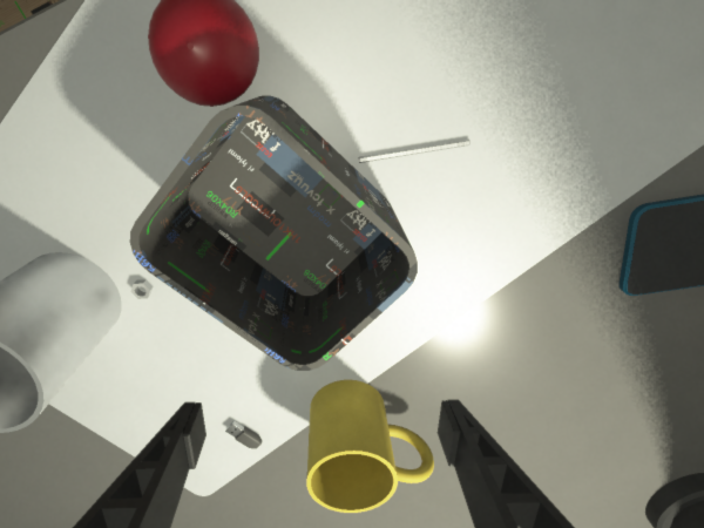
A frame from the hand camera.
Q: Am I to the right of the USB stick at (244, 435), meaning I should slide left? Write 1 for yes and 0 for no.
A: 1
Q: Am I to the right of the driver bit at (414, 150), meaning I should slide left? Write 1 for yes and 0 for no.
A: 0
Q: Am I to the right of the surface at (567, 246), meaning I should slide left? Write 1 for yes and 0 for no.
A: 0
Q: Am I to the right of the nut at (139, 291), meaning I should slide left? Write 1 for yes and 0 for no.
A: 1
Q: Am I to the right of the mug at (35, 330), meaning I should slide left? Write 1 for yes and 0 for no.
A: 1
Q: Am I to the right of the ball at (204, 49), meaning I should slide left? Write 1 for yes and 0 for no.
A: 1
